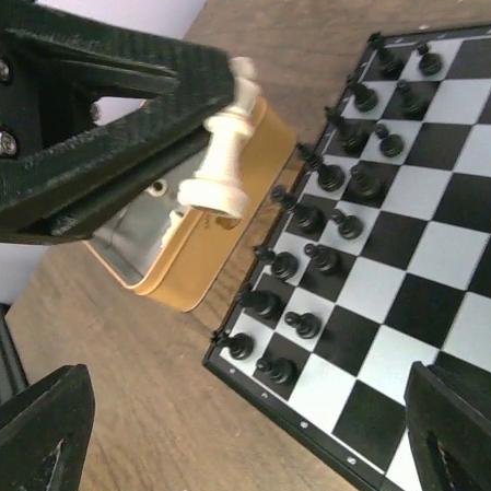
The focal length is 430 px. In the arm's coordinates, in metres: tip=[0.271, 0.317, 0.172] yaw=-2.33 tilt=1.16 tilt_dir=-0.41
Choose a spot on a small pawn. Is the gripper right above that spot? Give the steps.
Small pawn: pixel (390, 142)
Where the gripper would land: (442, 457)
Error right in the picture: about 0.014 m, ignoring height (the point only appears left of the landing spot because of the viewpoint)
Error up in the picture: about 0.175 m
Picture right, in the arm's axes = (cos(yaw), sin(yaw)) = (cos(-2.33), sin(-2.33)) = (-0.688, -0.725)
Picture up, in the arm's axes = (-sin(yaw), cos(yaw)) = (0.725, -0.688)
Move = error right * picture right + error up * picture up = 0.014 * (-0.688, -0.725) + 0.175 * (0.725, -0.688) = (0.117, -0.131) m
Goal = tip + move = (0.271, 0.317) + (0.117, -0.131) = (0.388, 0.186) m
Length of the move = sqrt(0.117^2 + (-0.131)^2) = 0.176 m
Lined up (within 0.02 m)? 0.176 >= 0.02, so no
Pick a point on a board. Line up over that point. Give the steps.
Board: pixel (466, 277)
Where the gripper would land: (442, 457)
Error right in the picture: about 0.032 m
Error up in the picture: about 0.078 m
Picture right, in the arm's axes = (cos(yaw), sin(yaw)) = (cos(-2.33), sin(-2.33)) = (-0.688, -0.725)
Picture up, in the arm's axes = (-sin(yaw), cos(yaw)) = (0.725, -0.688)
Move = error right * picture right + error up * picture up = 0.032 * (-0.688, -0.725) + 0.078 * (0.725, -0.688) = (0.035, -0.077) m
Goal = tip + move = (0.271, 0.317) + (0.035, -0.077) = (0.306, 0.240) m
Length of the move = sqrt(0.035^2 + (-0.077)^2) = 0.085 m
Already lined up (within 0.02 m)? 0.085 >= 0.02, so no
